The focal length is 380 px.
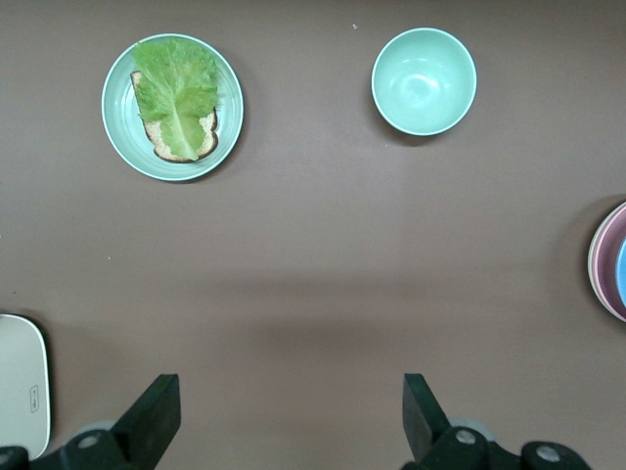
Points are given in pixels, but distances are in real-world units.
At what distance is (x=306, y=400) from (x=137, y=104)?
504mm

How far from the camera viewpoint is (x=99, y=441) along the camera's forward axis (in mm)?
104

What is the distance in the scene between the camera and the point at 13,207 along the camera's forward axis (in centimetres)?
56.5

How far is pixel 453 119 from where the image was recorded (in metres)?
0.498

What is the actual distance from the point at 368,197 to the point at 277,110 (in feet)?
0.593

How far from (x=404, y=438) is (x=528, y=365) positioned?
22.0 cm

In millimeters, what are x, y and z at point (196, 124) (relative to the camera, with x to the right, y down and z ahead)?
(-165, -158, 521)

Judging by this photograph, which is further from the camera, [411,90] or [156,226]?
[156,226]

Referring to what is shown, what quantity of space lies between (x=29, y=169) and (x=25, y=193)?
3.6 centimetres

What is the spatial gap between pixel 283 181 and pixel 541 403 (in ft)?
1.700

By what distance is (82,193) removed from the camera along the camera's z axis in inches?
22.08

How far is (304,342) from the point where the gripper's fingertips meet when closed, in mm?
420

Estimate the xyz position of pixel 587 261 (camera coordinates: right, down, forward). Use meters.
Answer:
(0.400, 0.033, 0.554)

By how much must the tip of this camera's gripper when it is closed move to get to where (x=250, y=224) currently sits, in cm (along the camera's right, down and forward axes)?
(-8.6, -8.4, 39.5)

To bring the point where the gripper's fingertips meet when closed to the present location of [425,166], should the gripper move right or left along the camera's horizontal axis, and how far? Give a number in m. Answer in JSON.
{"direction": "right", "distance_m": 0.169}

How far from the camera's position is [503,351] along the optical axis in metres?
0.569

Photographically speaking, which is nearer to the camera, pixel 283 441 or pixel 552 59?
pixel 552 59

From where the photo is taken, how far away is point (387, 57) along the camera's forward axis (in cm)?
50.5

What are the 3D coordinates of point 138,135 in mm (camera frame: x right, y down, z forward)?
(-255, -148, 540)

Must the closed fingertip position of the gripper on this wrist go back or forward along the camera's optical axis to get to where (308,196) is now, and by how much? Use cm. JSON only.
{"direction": "forward", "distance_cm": 38.9}

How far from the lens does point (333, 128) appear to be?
0.543 m

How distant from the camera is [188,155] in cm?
50.6

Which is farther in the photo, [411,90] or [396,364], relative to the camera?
[396,364]

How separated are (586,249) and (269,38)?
1.809ft

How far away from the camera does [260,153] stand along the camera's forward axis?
0.549 m
